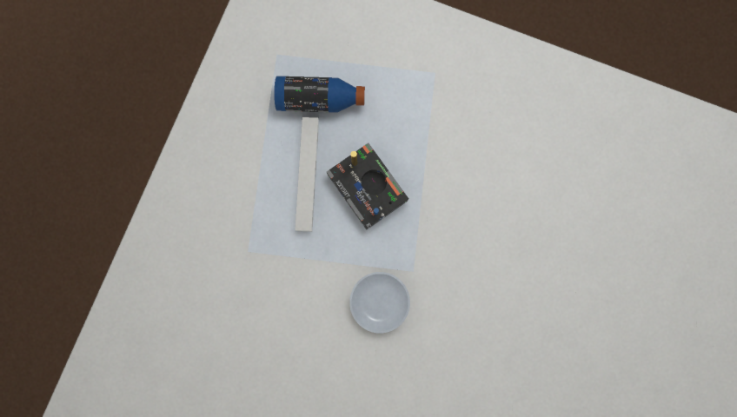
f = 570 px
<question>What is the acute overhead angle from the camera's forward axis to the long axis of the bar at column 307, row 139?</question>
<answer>~2 deg</answer>
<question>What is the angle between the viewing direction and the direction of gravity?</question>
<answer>~7 deg</answer>
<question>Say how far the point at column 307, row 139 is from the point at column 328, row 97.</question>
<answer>~7.5 centimeters</answer>
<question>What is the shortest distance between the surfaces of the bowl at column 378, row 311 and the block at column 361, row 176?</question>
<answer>~6.7 centimeters</answer>
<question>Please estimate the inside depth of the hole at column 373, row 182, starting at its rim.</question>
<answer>~1.7 centimeters</answer>
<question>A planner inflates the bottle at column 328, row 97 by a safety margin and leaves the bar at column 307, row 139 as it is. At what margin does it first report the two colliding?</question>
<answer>~0.9 centimeters</answer>
